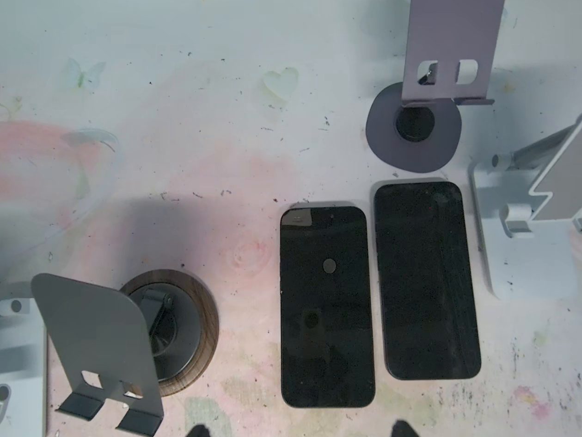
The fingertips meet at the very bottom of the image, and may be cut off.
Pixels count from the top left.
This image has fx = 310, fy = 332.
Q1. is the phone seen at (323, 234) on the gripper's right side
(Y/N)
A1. Y

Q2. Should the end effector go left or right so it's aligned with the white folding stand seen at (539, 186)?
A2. Right, that's it.

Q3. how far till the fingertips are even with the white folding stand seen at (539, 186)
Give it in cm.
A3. Close to 13.6 centimetres.

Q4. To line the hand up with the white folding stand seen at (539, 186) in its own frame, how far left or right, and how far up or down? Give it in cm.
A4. Shift 15.7 centimetres right and 3.7 centimetres up.

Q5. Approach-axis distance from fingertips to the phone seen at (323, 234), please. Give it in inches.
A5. 7.1 inches forward.

